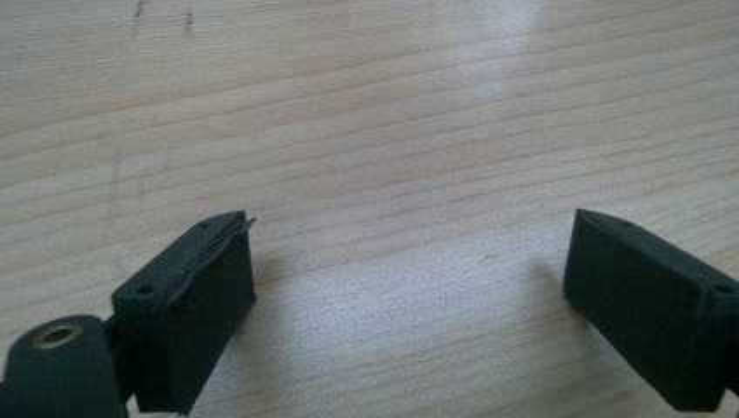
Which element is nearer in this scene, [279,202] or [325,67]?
[279,202]

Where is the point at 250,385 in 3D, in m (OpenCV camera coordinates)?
(-0.030, 0.044, 0.094)

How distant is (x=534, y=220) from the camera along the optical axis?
0.370ft

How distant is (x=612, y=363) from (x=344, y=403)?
68 mm

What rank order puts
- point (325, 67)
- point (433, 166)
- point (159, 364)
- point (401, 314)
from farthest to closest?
point (325, 67) > point (433, 166) > point (401, 314) > point (159, 364)

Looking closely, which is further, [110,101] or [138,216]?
[110,101]

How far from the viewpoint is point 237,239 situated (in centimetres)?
8.2

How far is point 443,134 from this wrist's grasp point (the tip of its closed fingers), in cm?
3.8

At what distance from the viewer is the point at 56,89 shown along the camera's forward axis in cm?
13.9

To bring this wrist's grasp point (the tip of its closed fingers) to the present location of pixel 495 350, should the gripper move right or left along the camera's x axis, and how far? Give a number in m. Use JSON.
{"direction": "right", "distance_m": 0.023}

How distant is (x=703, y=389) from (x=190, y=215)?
0.12 meters

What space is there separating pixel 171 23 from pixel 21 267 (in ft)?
0.35

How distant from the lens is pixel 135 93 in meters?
0.14

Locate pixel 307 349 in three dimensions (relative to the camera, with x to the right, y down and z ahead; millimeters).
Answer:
(-16, 36, 97)

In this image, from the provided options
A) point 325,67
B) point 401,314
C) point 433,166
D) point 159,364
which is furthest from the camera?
point 325,67

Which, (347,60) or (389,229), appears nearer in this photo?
(389,229)

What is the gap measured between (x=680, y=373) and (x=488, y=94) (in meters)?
0.10

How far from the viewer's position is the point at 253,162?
123 mm

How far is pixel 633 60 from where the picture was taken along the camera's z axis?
14.2 cm

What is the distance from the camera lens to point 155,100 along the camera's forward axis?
136 millimetres

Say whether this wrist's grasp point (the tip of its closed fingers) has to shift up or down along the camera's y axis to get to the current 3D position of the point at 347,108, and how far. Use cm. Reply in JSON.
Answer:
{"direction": "up", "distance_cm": 4.3}

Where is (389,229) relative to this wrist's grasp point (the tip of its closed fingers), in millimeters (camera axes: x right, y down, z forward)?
(-4, -2, -1)

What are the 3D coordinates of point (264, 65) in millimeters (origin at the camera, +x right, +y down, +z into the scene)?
(-40, -55, 143)

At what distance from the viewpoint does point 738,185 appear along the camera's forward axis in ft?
0.38

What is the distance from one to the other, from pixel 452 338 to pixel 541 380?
0.02 meters

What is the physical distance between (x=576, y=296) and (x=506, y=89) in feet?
0.25

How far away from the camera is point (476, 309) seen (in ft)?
0.33
